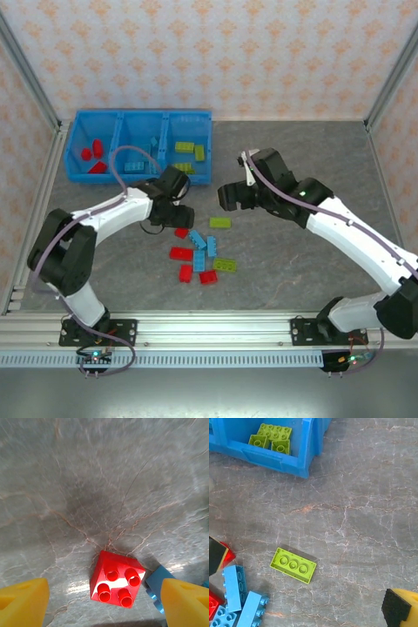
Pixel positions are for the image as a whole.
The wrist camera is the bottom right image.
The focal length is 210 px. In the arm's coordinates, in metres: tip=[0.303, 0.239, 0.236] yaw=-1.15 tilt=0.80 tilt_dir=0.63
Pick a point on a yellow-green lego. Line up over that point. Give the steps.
Yellow-green lego: pixel (293, 564)
Going straight down, the gripper lands at: (319, 592)
Gap right in the image ≈ -0.037 m
Gap up in the image ≈ 0.040 m
Image right, in the arm's axes = (cos(yaw), sin(yaw)) = (cos(-1.15), sin(-1.15)) = (0.408, -0.913)
Image up, in the arm's axes = (-sin(yaw), cos(yaw)) = (0.913, 0.408)
Move = gap right × image right + gap up × image up = -0.037 × (0.408, -0.913) + 0.040 × (0.913, 0.408) = (0.021, 0.050) m
Goal = tip + move = (0.303, 0.239) + (0.021, 0.050) = (0.324, 0.289) m
Length of the move = √(0.021² + 0.050²) = 0.054 m
Lined up already (within 0.02 m)? 0.054 ≥ 0.02, so no
